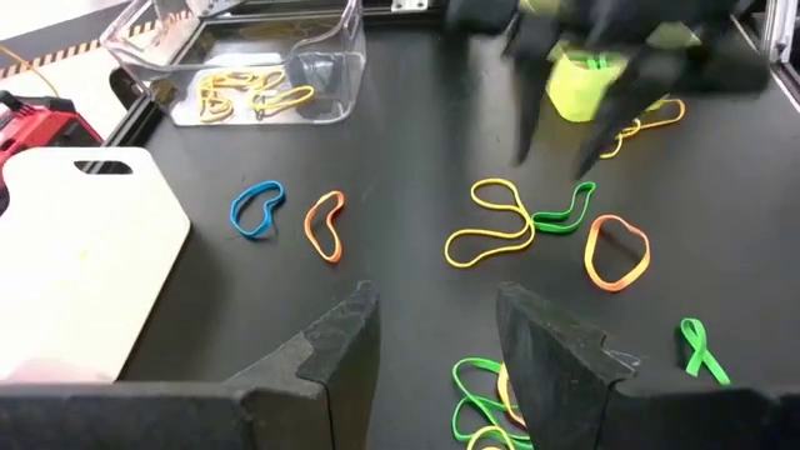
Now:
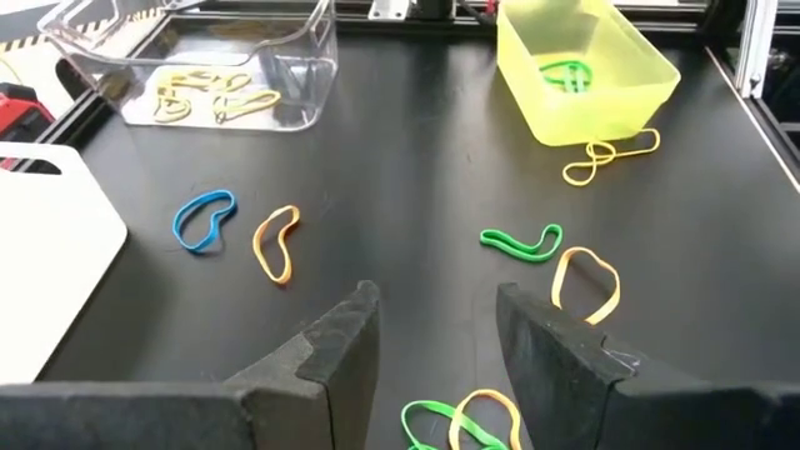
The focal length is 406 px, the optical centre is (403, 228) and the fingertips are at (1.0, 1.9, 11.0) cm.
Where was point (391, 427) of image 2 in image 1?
[440, 386]
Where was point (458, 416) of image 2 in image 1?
[503, 372]
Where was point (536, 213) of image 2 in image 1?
[564, 185]
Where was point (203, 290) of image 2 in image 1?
[261, 273]
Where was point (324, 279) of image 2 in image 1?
[371, 256]
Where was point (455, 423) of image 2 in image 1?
[502, 377]
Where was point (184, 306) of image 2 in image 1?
[244, 289]
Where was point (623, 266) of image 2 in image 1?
[652, 232]
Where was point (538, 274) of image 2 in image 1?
[569, 242]
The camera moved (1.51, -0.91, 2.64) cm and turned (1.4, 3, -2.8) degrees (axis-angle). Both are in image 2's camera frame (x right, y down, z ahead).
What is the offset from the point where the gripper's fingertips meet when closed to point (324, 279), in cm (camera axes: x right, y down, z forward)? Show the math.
Match in image 1: (371, 256)
Lens distortion: small
With the camera's turn undone = (371, 256) rotated by (-1.4, -3, 2.8) degrees = (348, 264)
Disparity in x = 348 − 324 = 24 px
Pixels from centre = 348 − 403 = -55 px
Depth = (focal length × move right − pixels from centre × move ahead) ÷ disparity = (406 × 1.51 − (-55) × 2.64) ÷ 24 = (613.06 − (-145.2)) ÷ 24 = 758.26 ÷ 24 = 31.6 cm
Right of the camera = (x − centre x) × depth ÷ focal length = (324 − 403) × 31.6 ÷ 406 = -6.1 cm
Down from the camera = (y − centre y) × depth ÷ focal length = (279 − 228) × 31.6 ÷ 406 = 4.0 cm
Offset = (right, down, depth) − fingertips = (-6.1, 4.0, 31.6) − (1.0, 1.9, 11.0) = (-7.1, 2.1, 20.6) cm
Between the fingers? no
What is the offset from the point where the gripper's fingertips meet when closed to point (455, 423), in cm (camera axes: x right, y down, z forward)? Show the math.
Match in image 1: (502, 377)
Lens distortion: small
With the camera's turn undone = (502, 377) rotated by (-1.4, -3, 2.8) degrees = (473, 391)
Disparity in y = 391 − 423 = -32 px
Pixels from centre = 391 − 228 = 163 px
Depth = (focal length × move down − pixels from centre × move ahead) ÷ disparity = (406 × (-0.91) − 163 × 2.64) ÷ (-32) = (-369.46 − 430.32) ÷ (-32) = -799.78 ÷ (-32) = 25.0 cm
Right of the camera = (x − centre x) × depth ÷ focal length = (455 − 403) × 25.0 ÷ 406 = 3.2 cm
Down from the camera = (y − centre y) × depth ÷ focal length = (423 − 228) × 25.0 ÷ 406 = 12.0 cm
Offset = (right, down, depth) − fingertips = (3.2, 12.0, 25.0) − (1.0, 1.9, 11.0) = (2.2, 10.1, 14.0) cm
Between the fingers? no
